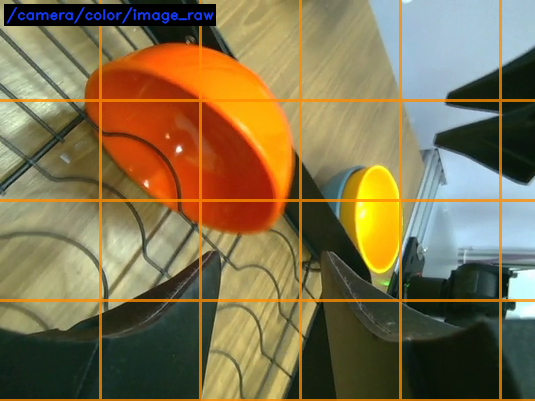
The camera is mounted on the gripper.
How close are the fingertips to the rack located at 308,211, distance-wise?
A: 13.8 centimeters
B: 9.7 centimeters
A
